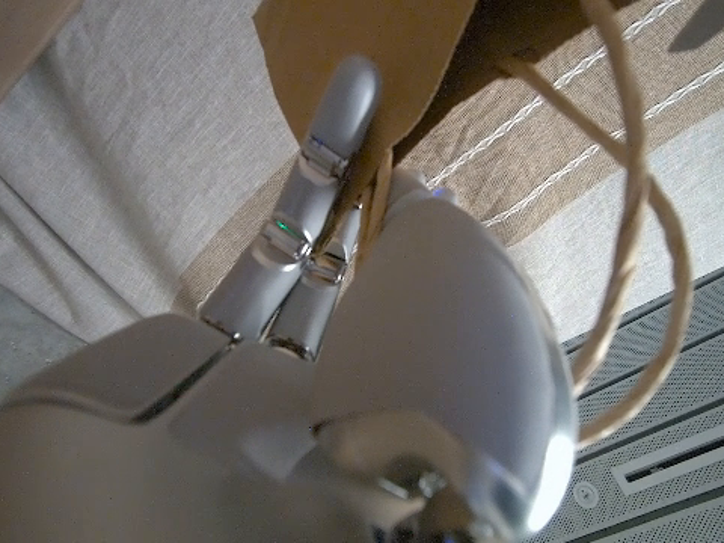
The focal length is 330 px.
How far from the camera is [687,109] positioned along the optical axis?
0.436 m

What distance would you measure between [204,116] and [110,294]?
1.114 feet

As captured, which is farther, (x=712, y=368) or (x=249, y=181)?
(x=712, y=368)

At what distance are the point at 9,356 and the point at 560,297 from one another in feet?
2.977

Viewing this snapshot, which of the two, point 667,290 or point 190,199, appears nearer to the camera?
point 190,199

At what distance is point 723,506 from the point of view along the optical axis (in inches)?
31.66

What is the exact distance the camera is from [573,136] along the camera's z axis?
46.1 centimetres

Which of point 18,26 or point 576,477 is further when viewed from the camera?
point 576,477

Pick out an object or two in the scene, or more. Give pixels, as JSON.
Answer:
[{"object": "twine handle", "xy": [632, 227]}]

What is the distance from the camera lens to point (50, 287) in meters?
0.589

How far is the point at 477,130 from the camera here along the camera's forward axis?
0.463 meters

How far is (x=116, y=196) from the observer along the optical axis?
537 millimetres

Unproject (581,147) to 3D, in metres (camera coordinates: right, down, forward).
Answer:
(0.321, -0.167, 0.468)

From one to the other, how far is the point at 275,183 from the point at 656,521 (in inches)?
51.00

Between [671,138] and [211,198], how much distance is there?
68.0 centimetres

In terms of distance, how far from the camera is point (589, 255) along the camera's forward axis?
553 mm

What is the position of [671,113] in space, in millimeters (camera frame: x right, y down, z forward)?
(436, -205, 440)

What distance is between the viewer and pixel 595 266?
0.562 metres
